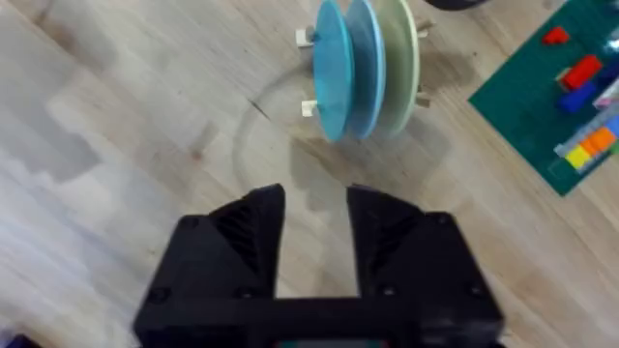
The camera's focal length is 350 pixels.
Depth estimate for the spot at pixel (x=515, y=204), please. 0.402 m
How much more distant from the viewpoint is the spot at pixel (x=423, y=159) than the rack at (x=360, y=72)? 0.129 m
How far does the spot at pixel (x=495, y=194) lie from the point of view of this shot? 0.399 m
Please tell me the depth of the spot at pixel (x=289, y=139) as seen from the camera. 0.380 m
